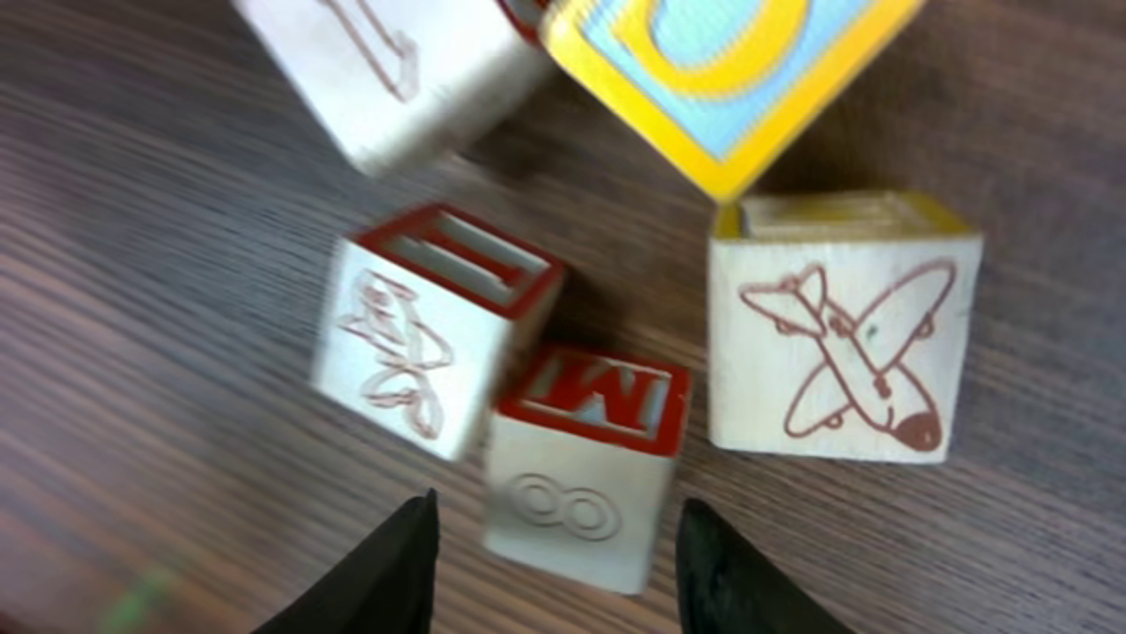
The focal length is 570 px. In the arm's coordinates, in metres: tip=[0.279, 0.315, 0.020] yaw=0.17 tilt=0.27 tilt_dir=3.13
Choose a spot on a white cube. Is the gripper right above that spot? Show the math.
White cube: at (841, 270)
Where the gripper would land: (556, 525)
Offset right in the picture ≈ 0.036 m
Offset up in the picture ≈ 0.048 m
Picture right, in the arm's axes = (cos(yaw), sin(yaw)) = (cos(0.17), sin(0.17)) = (0.986, 0.169)
Picture up, in the arm's axes = (-sin(yaw), cos(yaw)) = (-0.169, 0.986)
Move = offset right × picture right + offset up × picture up = 0.036 × (0.986, 0.169) + 0.048 × (-0.169, 0.986) = (0.027, 0.053) m
Goal = tip + move = (0.279, 0.315) + (0.027, 0.053) = (0.306, 0.368) m
Distance to move = √(0.027² + 0.053²) = 0.059 m
Lined up (within 0.02 m)? 0.059 ≥ 0.02, so no
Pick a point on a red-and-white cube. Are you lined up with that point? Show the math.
Red-and-white cube: at (588, 420)
Where the gripper would land: (556, 525)
Offset right in the picture ≈ 0.004 m
Offset up in the picture ≈ 0.019 m
Picture right, in the arm's axes = (cos(yaw), sin(yaw)) = (cos(0.17), sin(0.17)) = (0.986, 0.169)
Picture up, in the arm's axes = (-sin(yaw), cos(yaw)) = (-0.169, 0.986)
Move = offset right × picture right + offset up × picture up = 0.004 × (0.986, 0.169) + 0.019 × (-0.169, 0.986) = (0.001, 0.019) m
Goal = tip + move = (0.279, 0.315) + (0.001, 0.019) = (0.280, 0.334) m
Distance to move = √(0.001² + 0.019²) = 0.019 m
Lined up (within 0.02 m)? 0.019 < 0.02, so yes
